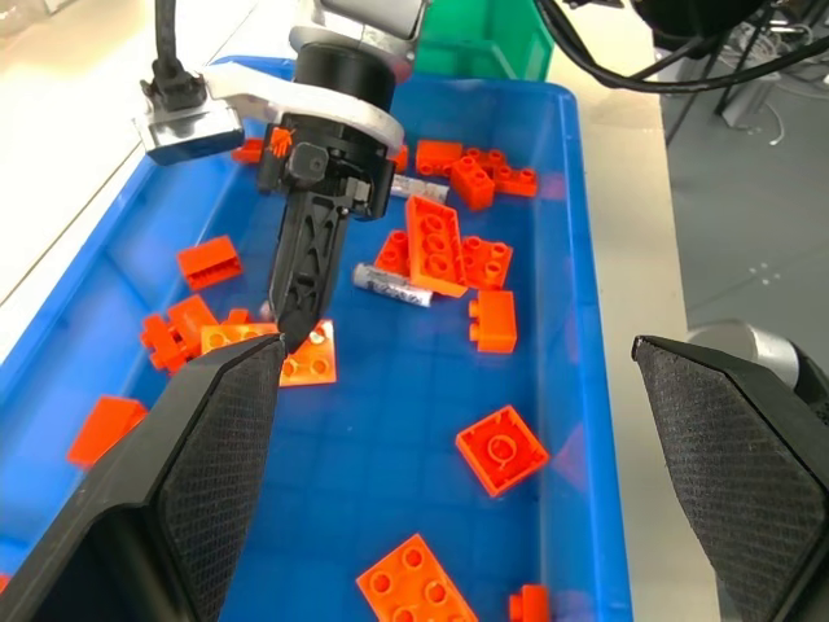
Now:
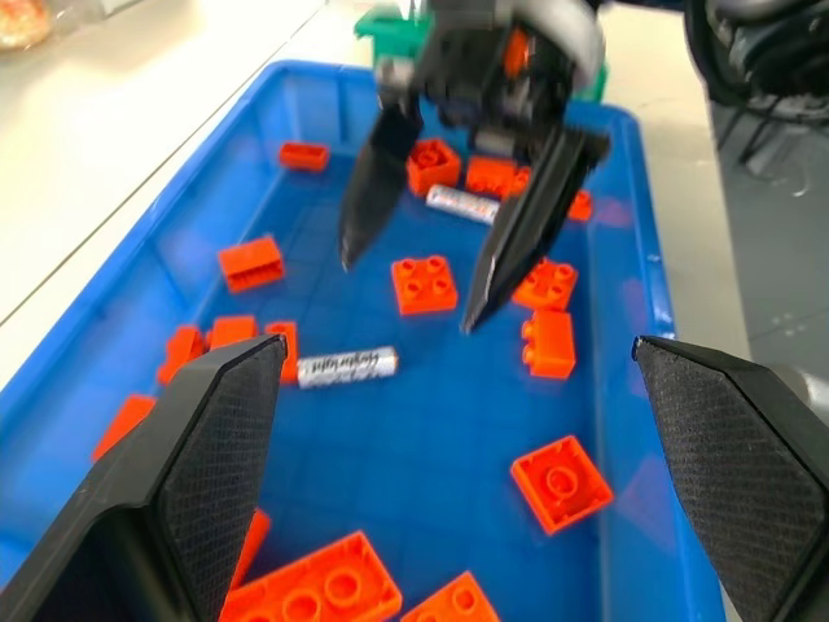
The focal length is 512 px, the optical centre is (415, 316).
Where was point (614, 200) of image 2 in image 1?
[556, 175]
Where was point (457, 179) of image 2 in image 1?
[406, 164]
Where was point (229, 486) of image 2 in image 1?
on the gripper
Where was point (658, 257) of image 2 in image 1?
[588, 232]
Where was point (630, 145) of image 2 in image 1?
[566, 122]
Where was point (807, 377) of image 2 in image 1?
[756, 332]
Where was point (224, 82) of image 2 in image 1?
hidden
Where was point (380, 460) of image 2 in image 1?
[337, 439]
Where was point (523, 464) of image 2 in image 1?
[466, 436]
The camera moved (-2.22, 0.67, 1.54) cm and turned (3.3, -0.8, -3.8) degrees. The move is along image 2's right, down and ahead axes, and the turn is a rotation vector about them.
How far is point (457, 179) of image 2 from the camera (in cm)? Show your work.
Match in image 1: (406, 164)
Lens distortion: small
Corrected for the turn = (406, 164) rotated by (-3.3, 0.8, 3.8) degrees = (422, 196)
Disparity in x = 422 - 457 = -35 px
Pixels from centre = 422 - 415 = 7 px
Depth = (focal length × move right - pixels from centre × move ahead) / disparity = (512 × (-2.22) - 7 × 1.54) / (-35) = (-1136.64 - 10.78) / (-35) = -1147.42 / (-35) = 32.8 cm
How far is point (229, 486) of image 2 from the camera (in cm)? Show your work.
Match in image 1: it moves with the camera, so can't triangulate
Depth by eye ≈ 7.3 cm
